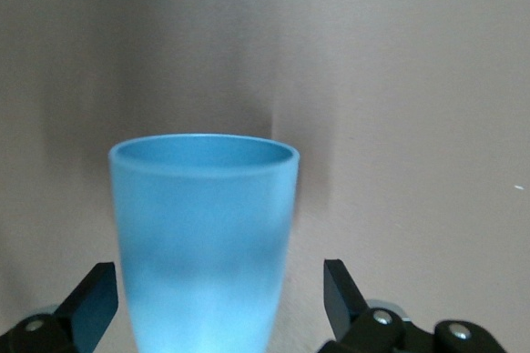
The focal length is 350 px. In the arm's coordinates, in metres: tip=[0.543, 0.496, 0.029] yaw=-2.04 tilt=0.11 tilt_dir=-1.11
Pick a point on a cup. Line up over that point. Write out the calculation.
Cup: pixel (204, 221)
Spot straight below the gripper: (221, 268)
Error right in the image ≈ -0.006 m
Error up in the image ≈ 0.033 m
Image right, in the arm's axes = (cos(yaw), sin(yaw)) = (cos(-2.04), sin(-2.04)) = (-0.452, -0.892)
Image up, in the arm's axes = (-sin(yaw), cos(yaw)) = (0.892, -0.452)
Move = error right × image right + error up × image up = -0.006 × (-0.452, -0.892) + 0.033 × (0.892, -0.452) = (0.032, -0.010) m
New position = tip + move = (0.543, 0.496) + (0.032, -0.010) = (0.575, 0.486) m
Distance to move = √(0.032² + (-0.010)²) = 0.034 m
Lined up before moving (within 0.02 m)? 0.034 ≥ 0.02, so no
